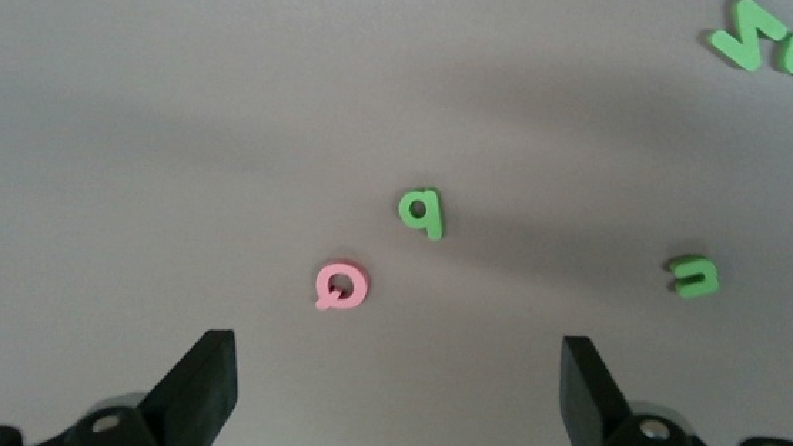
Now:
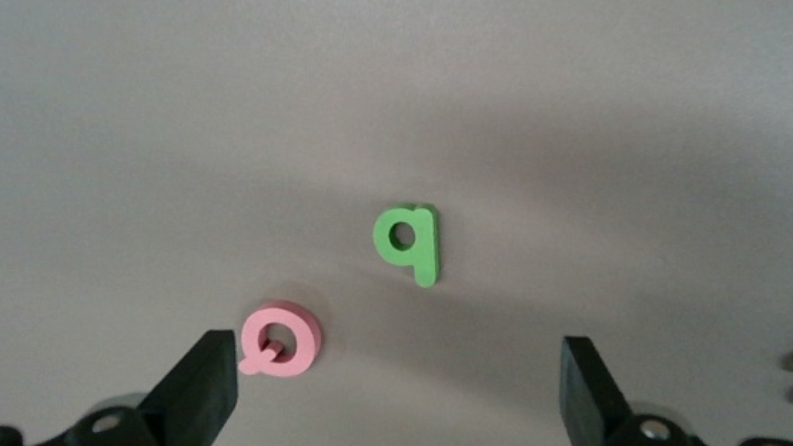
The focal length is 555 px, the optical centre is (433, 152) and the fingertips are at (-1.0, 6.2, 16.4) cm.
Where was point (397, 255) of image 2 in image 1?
[414, 222]
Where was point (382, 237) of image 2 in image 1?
[405, 211]
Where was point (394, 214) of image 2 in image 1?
[411, 196]
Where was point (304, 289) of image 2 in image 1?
[354, 249]
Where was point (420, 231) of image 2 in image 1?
[429, 205]
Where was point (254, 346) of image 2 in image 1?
[325, 290]
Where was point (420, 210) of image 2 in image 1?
[428, 191]
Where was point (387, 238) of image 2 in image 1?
[408, 211]
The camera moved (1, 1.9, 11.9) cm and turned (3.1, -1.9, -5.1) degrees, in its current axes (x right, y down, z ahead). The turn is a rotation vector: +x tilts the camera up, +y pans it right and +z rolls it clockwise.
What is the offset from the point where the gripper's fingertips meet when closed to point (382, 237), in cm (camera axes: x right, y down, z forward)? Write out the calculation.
Match in image 1: (405, 211)
Lens distortion: small
Without the rotation = (405, 211) rotated by (-3.1, 1.9, 5.1) degrees = (417, 240)
Disparity in x = 417 - 382 = 35 px
Pixels from centre = 417 - 433 = -16 px
Depth = (focal length × move right - pixels from centre × move ahead) / disparity = (555 × 1 - (-16) × 11.9) / 35 = (555 - (-190.4)) / 35 = 745.4 / 35 = 21.3 cm
Right of the camera = (x - centre x) × depth / focal length = (382 - 433) × 21.3 / 555 = -2.0 cm
Down from the camera = (y - centre y) × depth / focal length = (237 - 152) × 21.3 / 555 = 3.3 cm
From the fingertips = (right, down, depth) - fingertips = (-2.0, 3.3, 21.3) - (-1.0, 6.2, 16.4) = (-1.0, -2.9, 4.9) cm
If I closed now, would that point be between the fingertips? no
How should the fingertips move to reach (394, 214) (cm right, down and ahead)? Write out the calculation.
Match in image 1: (411, 196)
Lens distortion: small
Without the rotation = (411, 196) rotated by (-3.1, 1.9, 5.1) degrees = (424, 225)
Disparity in x = 424 - 394 = 30 px
Pixels from centre = 424 - 433 = -9 px
Depth = (focal length × move right - pixels from centre × move ahead) / disparity = (555 × 1 - (-9) × 11.9) / 30 = (555 - (-107.1)) / 30 = 662.1 / 30 = 22.1 cm
Right of the camera = (x - centre x) × depth / focal length = (394 - 433) × 22.1 / 555 = -1.6 cm
Down from the camera = (y - centre y) × depth / focal length = (214 - 152) × 22.1 / 555 = 2.5 cm
From the fingertips = (right, down, depth) - fingertips = (-1.6, 2.5, 22.1) - (-1.0, 6.2, 16.4) = (-0.6, -3.7, 5.7) cm
If I closed now, would that point be between the fingertips? no
